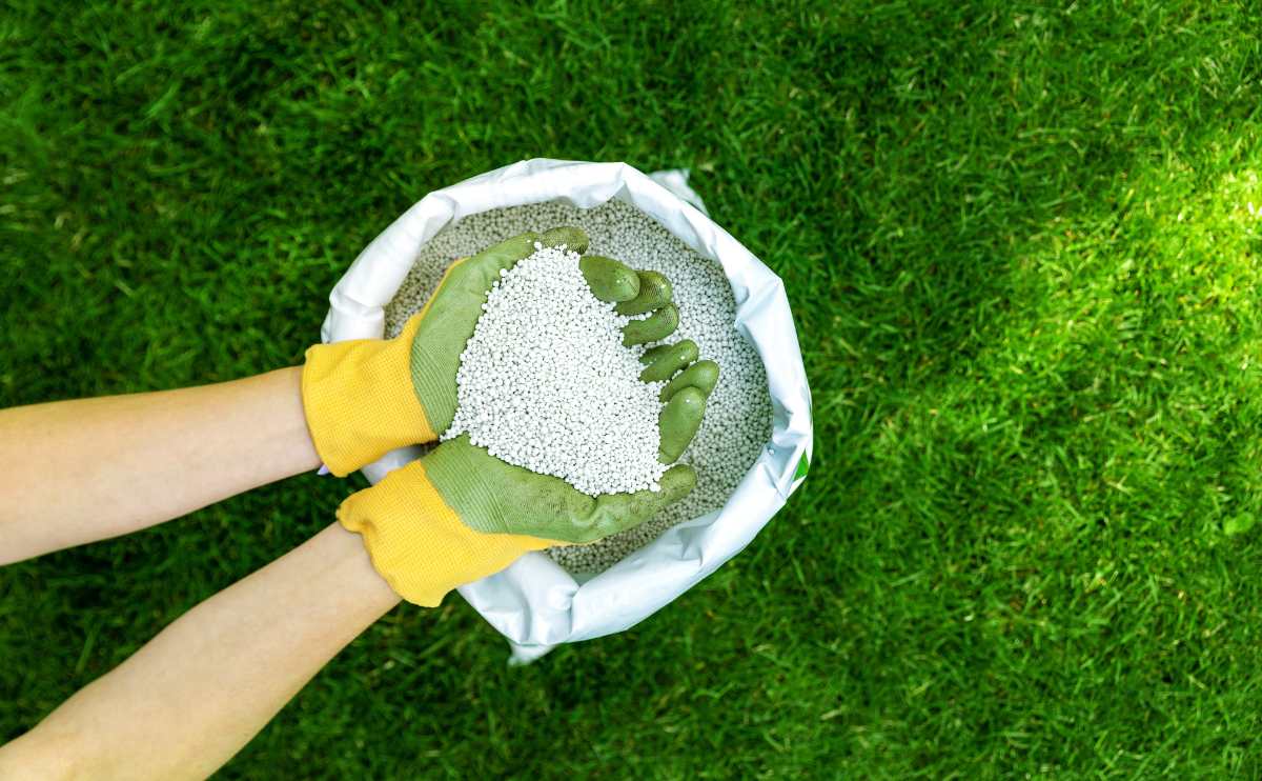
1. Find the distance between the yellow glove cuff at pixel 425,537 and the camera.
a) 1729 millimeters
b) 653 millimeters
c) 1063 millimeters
b
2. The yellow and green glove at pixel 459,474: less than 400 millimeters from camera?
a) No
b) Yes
a
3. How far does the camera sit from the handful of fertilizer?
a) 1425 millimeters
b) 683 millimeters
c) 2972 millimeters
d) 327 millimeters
b
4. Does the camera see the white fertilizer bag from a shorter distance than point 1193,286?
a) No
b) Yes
b
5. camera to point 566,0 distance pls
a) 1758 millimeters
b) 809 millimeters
b
